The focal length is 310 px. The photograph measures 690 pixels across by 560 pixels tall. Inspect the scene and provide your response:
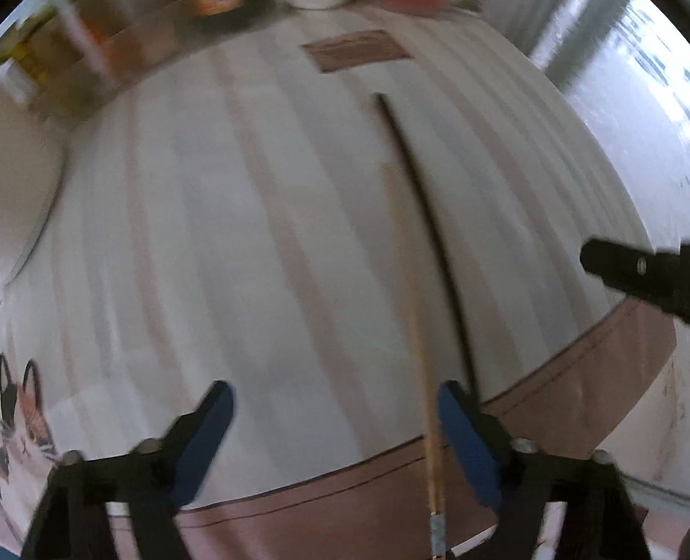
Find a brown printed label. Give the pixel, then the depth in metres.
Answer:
(357,51), 0.176 metres

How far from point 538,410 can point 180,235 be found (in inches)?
8.33

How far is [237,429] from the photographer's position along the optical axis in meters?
0.123

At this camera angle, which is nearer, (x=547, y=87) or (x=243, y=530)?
(x=243, y=530)

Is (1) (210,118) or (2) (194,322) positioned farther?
(1) (210,118)

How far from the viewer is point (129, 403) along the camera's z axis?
0.401 ft

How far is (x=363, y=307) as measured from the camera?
0.137 meters

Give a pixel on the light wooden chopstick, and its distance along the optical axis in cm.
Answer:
(424, 389), 12.9 cm

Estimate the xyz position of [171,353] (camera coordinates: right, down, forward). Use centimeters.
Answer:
(-8.5, 3.5, 13.0)

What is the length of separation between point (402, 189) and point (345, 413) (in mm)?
113

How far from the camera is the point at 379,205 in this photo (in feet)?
0.486

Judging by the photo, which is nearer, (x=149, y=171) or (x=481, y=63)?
(x=149, y=171)

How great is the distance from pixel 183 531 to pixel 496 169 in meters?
0.276

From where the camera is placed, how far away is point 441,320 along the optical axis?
137mm

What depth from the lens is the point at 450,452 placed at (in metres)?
0.122

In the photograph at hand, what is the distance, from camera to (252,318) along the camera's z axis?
135 mm

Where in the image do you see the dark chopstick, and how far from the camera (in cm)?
(431, 222), 14.7 cm

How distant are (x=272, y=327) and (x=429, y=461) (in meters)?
0.098

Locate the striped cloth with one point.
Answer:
(214, 241)

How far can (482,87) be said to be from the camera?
17.3 cm

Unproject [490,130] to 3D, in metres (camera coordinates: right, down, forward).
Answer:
(0.094, -0.098, 0.164)
